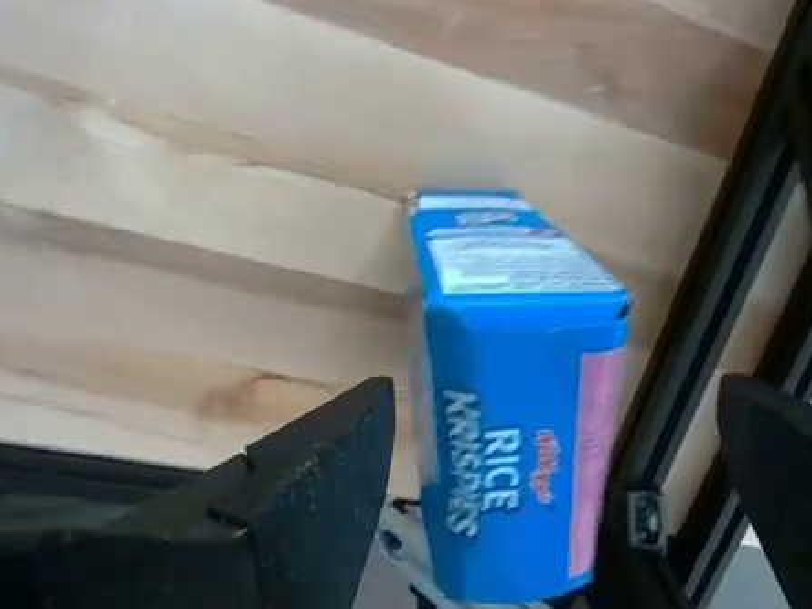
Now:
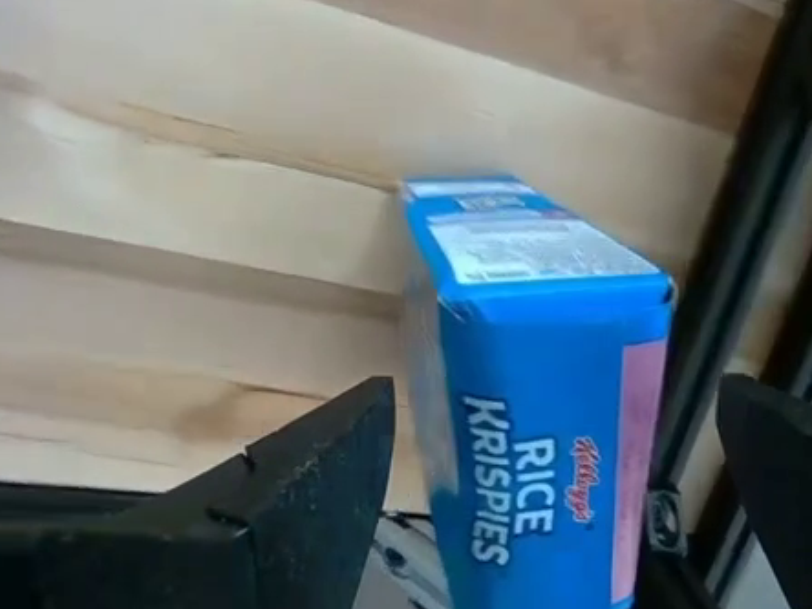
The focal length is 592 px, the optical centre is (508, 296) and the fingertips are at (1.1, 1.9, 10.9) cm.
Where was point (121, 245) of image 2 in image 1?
[158, 241]
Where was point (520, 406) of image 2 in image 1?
[490, 400]
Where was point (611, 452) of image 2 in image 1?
[570, 444]
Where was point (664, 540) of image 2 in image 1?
[645, 538]
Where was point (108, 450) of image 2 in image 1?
[139, 426]
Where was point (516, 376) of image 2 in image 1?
[488, 374]
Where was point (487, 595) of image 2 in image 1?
[460, 563]
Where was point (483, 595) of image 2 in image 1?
[457, 563]
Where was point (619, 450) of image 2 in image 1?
[576, 443]
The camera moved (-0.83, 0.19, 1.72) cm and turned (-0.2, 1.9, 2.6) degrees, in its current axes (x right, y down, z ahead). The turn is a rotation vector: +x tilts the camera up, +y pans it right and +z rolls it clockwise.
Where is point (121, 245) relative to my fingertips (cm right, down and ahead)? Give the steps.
Match in image 1: (158, 241)
Lens distortion: small
Without the rotation = (158, 241) rotated by (0.2, -1.9, -2.6) degrees = (129, 254)
Disparity in y = 254 - 245 = 9 px, too small to triangulate
Depth by eye ~ 18.8 cm
Right of the camera = (x - centre x) * depth / focal length = (121 - 508) * 18.8 / 592 = -12.3 cm
Down from the camera = (y - centre y) * depth / focal length = (245 - 296) * 18.8 / 592 = -1.6 cm
From the fingertips = (right, down, depth) - fingertips = (-12.3, -1.6, 18.8) - (1.1, 1.9, 10.9) = (-13.4, -3.5, 7.9) cm
Between the fingers? no
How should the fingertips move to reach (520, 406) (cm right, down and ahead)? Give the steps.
Match in image 1: (490, 400)
Lens distortion: small
Without the rotation = (490, 400) rotated by (0.2, -1.9, -2.6) degrees = (475, 399)
Disparity in x = 475 - 520 = -45 px
Pixels from centre = 475 - 508 = -33 px
Depth = (focal length * move right - pixels from centre * move ahead) / disparity = (592 * (-0.83) - (-33) * 1.72) / (-45) = (-491.36 - (-56.76)) / (-45) = -434.6 / (-45) = 9.7 cm
Right of the camera = (x - centre x) * depth / focal length = (520 - 508) * 9.7 / 592 = 0.2 cm
Down from the camera = (y - centre y) * depth / focal length = (406 - 296) * 9.7 / 592 = 1.8 cm
From the fingertips = (right, down, depth) - fingertips = (0.2, 1.8, 9.7) - (1.1, 1.9, 10.9) = (-0.9, -0.1, -1.2) cm
Between the fingers? yes
